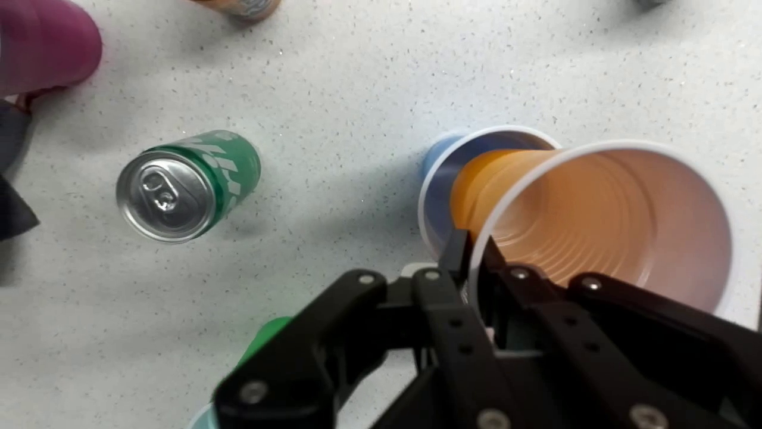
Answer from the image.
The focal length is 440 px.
The real width of the green can at pixel (x=191, y=177) is roughly 5 centimeters.
The distance between the lens and the green can at pixel (x=191, y=177) is 24 centimeters.
